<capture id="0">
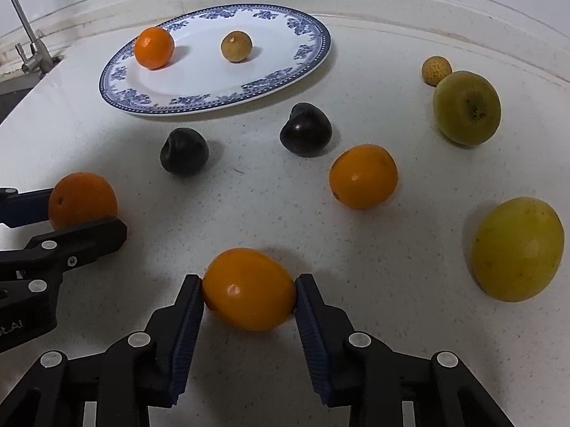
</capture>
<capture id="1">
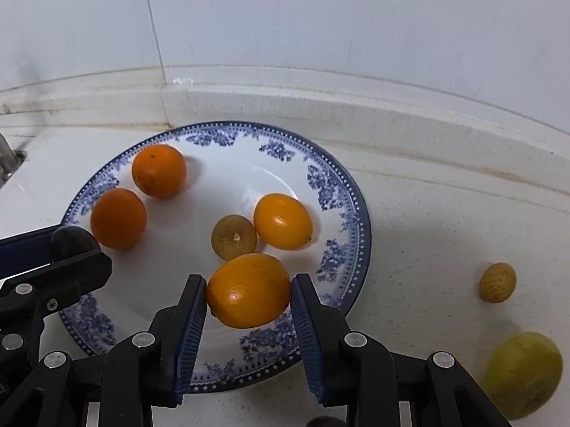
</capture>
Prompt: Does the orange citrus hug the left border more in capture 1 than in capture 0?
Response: yes

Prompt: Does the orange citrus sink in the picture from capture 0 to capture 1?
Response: yes

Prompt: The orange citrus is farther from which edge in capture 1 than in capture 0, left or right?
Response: right

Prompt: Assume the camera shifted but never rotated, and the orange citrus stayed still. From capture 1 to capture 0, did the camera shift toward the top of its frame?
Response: no

